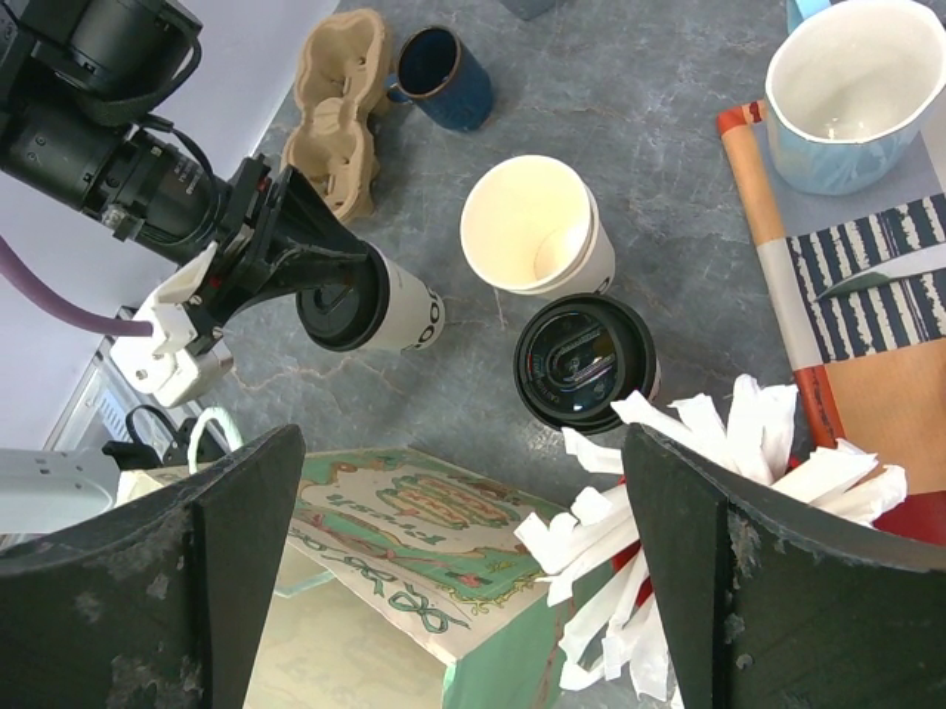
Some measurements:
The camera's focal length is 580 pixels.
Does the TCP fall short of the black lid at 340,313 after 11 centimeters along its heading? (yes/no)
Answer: Yes.
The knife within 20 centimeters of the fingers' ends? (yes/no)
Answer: No.
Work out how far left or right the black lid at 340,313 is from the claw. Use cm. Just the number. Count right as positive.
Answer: -9.4
